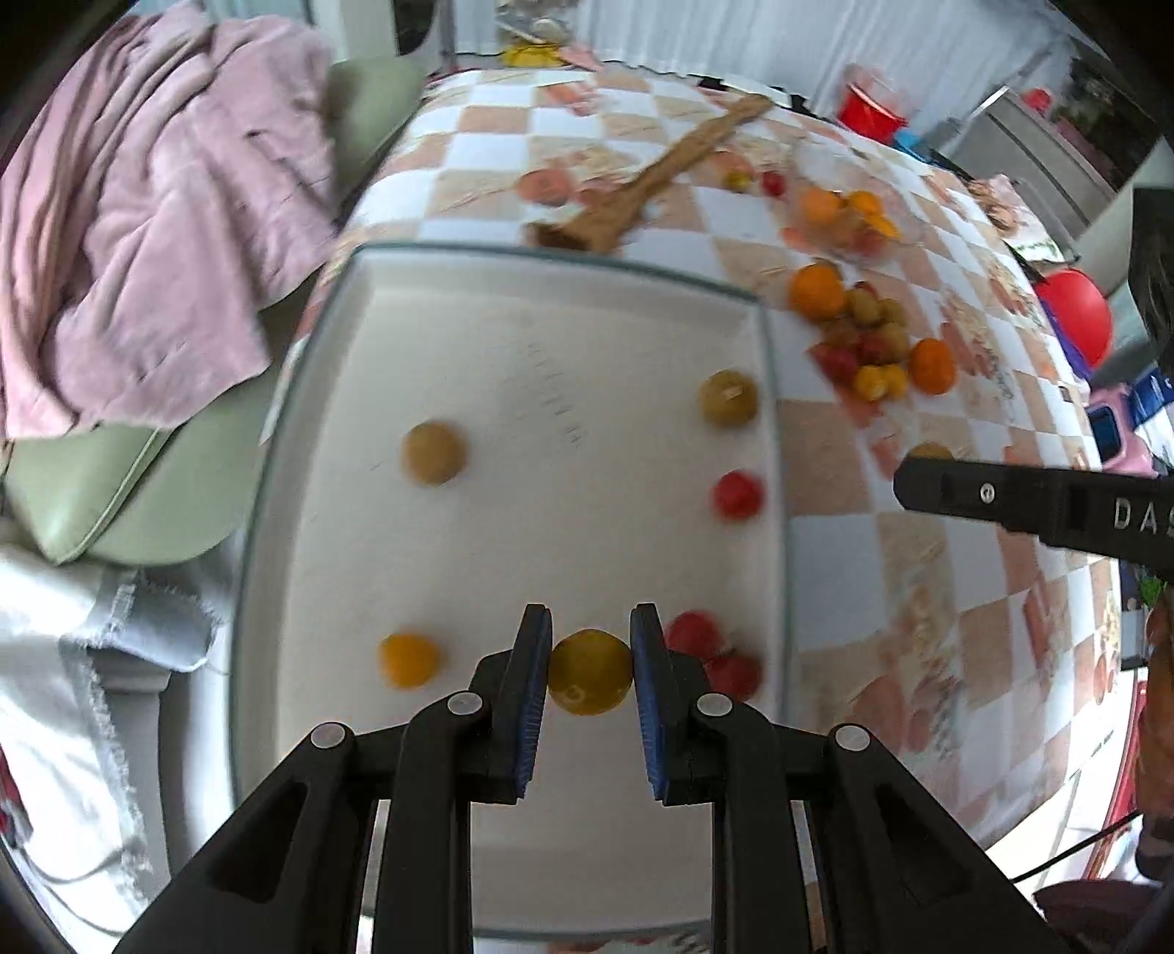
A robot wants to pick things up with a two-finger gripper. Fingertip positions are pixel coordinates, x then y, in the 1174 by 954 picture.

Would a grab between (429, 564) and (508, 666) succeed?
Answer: No

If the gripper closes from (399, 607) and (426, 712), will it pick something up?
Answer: Yes

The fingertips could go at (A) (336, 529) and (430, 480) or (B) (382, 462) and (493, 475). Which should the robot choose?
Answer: B

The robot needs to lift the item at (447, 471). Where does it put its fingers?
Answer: [[389, 488], [486, 440]]

